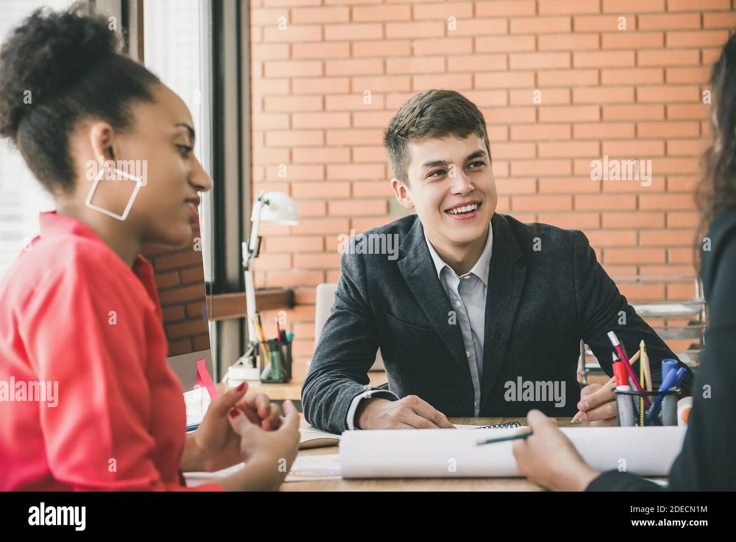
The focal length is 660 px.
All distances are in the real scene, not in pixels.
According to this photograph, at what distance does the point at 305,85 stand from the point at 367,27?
380mm

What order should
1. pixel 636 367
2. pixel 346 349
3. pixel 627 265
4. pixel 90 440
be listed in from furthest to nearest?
pixel 627 265 > pixel 346 349 > pixel 636 367 > pixel 90 440

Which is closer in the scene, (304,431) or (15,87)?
(15,87)

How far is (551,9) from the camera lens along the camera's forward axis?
9.50 feet

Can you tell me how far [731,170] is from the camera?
0.62m

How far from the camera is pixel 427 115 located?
4.53 feet

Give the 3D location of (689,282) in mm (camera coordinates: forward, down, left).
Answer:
(2828, 51, -1378)

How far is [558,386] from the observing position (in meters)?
1.49

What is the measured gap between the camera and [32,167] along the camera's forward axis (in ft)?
2.07

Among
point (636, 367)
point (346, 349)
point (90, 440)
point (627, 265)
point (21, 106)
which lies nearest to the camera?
point (90, 440)

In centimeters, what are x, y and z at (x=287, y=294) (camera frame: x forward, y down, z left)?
(298, 10, 36)

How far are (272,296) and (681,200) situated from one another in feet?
5.76

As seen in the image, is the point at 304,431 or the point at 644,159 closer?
the point at 304,431

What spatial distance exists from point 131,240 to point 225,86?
2.51 m

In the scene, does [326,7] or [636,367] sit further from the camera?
[326,7]

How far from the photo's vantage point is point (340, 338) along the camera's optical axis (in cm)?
141

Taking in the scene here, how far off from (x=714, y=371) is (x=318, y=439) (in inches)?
25.4

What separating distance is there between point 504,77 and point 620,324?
71.4 inches

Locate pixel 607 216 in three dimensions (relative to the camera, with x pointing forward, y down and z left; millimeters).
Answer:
(2883, -237, -1047)

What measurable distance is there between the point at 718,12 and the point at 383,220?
5.60ft

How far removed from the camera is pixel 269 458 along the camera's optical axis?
2.48ft

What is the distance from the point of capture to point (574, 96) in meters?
2.92

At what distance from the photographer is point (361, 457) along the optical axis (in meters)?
0.81
